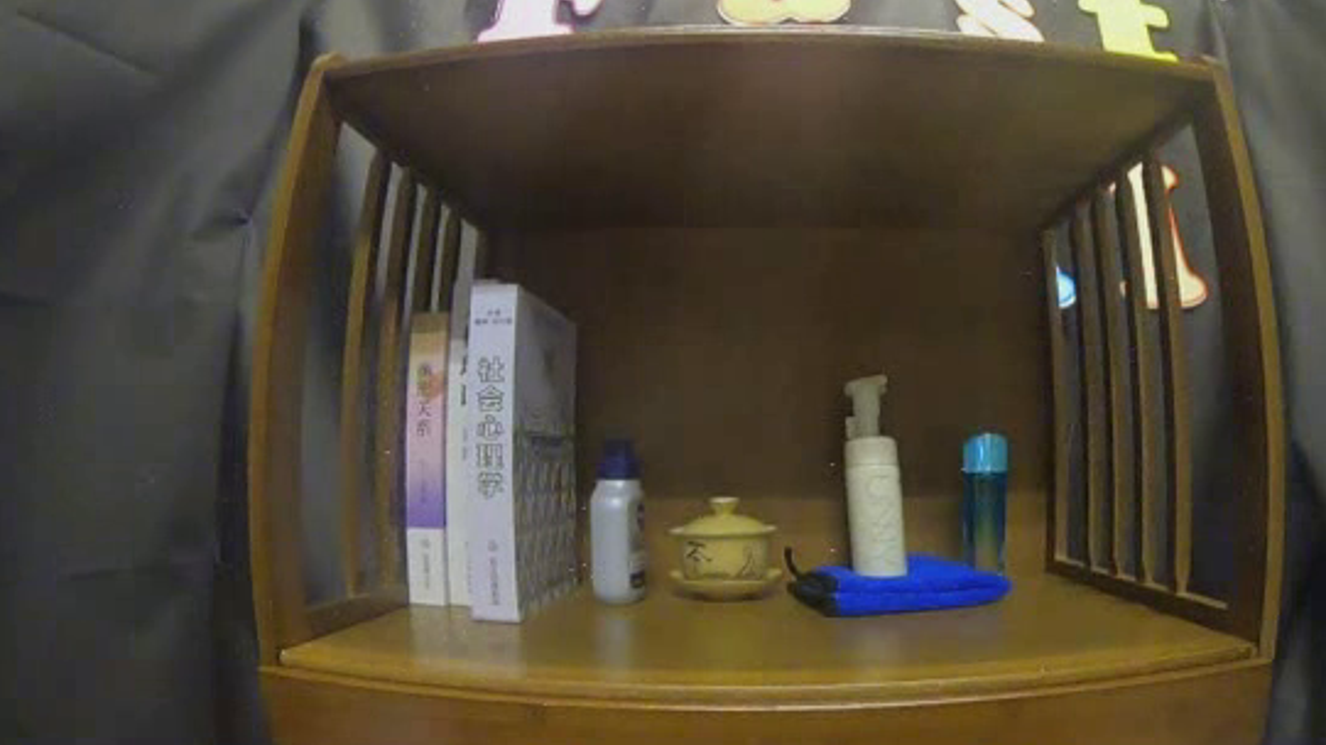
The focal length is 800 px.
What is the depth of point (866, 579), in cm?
57.2
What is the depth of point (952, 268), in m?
0.748
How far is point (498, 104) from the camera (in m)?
0.456
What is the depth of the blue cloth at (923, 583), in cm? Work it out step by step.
Physical size ≈ 15.3 cm
Endpoints: (798, 594), (1006, 576)
Apparent size = √((1006 - 798)² + (594 - 576)²) = 209 px
Distance = focal length · physical size / apparent size = 800 · 15.3 / 209 = 58.6 cm
